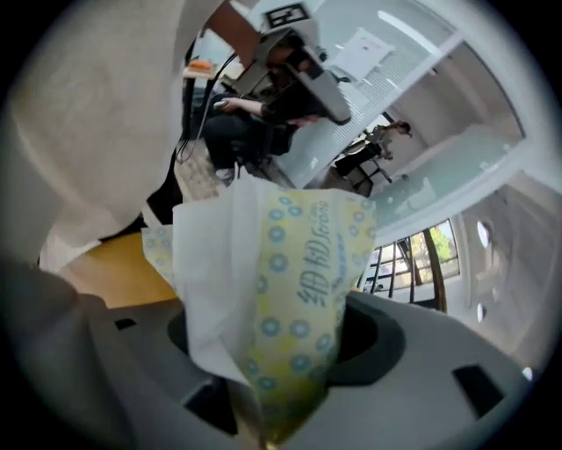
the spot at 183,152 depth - 117 cm.
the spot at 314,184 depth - 187 cm.
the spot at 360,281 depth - 124 cm.
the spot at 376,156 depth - 207 cm.
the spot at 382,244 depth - 123 cm.
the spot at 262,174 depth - 145 cm.
